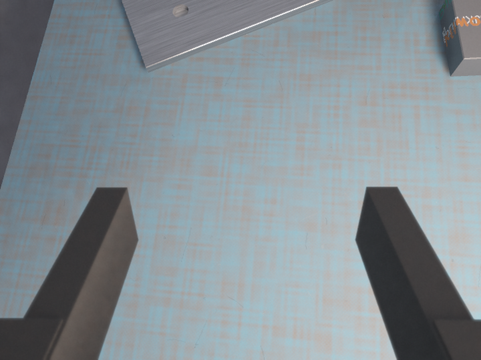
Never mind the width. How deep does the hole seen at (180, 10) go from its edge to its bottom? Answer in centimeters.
roughly 0.7 cm
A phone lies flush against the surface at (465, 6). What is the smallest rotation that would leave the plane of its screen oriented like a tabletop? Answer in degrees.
roughly 0°
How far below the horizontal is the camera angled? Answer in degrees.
roughly 72°
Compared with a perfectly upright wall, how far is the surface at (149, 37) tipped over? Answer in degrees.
roughly 90°
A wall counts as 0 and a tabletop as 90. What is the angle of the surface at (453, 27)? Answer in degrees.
roughly 1°
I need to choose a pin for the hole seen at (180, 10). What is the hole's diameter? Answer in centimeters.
roughly 1.6 cm
